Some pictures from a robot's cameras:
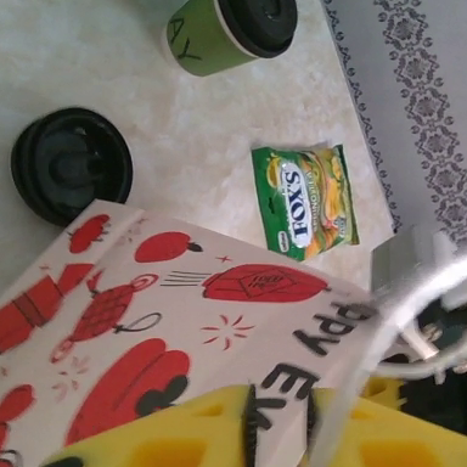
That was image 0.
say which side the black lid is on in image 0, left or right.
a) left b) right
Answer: a) left
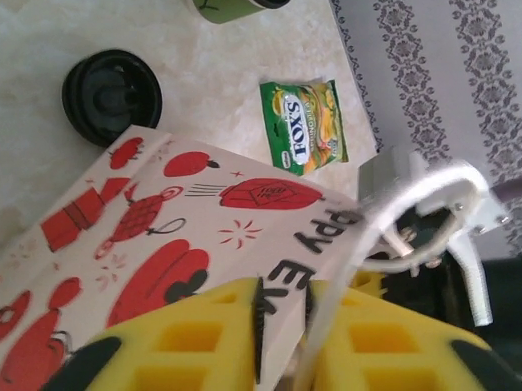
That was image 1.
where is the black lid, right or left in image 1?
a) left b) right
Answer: a) left
